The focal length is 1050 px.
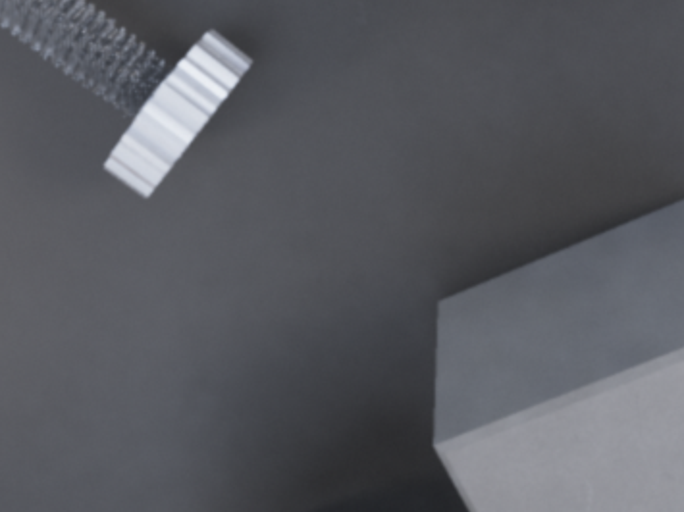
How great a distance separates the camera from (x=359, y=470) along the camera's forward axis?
218 mm

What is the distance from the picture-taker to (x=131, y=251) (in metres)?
0.204

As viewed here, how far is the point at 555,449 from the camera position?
151mm

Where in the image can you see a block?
(638, 443)

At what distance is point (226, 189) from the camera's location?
0.197 meters

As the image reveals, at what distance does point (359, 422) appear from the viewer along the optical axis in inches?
8.41

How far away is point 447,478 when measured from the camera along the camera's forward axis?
0.217 metres

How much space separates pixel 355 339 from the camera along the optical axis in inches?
8.12

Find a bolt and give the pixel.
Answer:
(35, 6)
